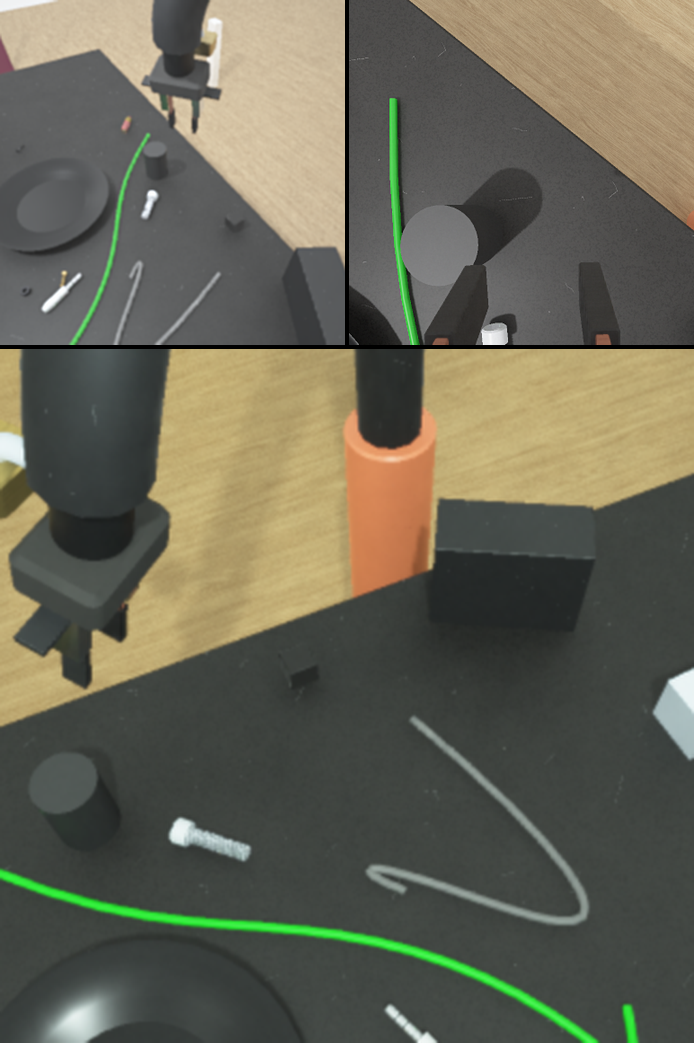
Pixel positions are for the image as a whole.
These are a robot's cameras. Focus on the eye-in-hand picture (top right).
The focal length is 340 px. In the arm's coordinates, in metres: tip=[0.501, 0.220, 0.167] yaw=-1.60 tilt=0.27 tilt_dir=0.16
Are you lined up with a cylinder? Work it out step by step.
Cylinder: at (449, 241)
Going straight down, the gripper lands at: (555, 242)
Error right in the image ≈ -0.059 m
Error up in the image ≈ 0.008 m
Image right, in the arm's axes = (cos(yaw), sin(yaw)) = (cos(-1.60), sin(-1.60)) = (-0.029, -1.000)
Image up, in the arm's axes = (-sin(yaw), cos(yaw)) = (1.000, -0.029)
Move = error right × image right + error up × image up = -0.059 × (-0.029, -1.000) + 0.008 × (1.000, -0.029) = (0.010, 0.059) m
Goal = tip + move = (0.501, 0.220) + (0.010, 0.059) = (0.511, 0.279) m
Distance to move = √(0.010² + 0.059²) = 0.060 m
Lined up (within 0.02 m)? 0.060 ≥ 0.02, so no
